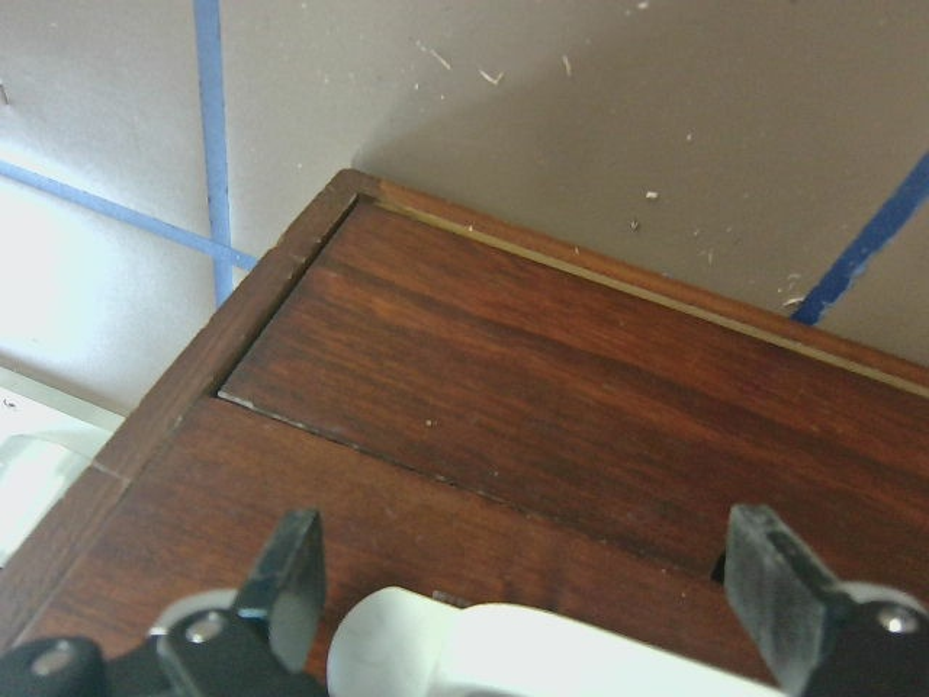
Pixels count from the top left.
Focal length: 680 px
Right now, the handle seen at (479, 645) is 0.032m from the gripper tips.
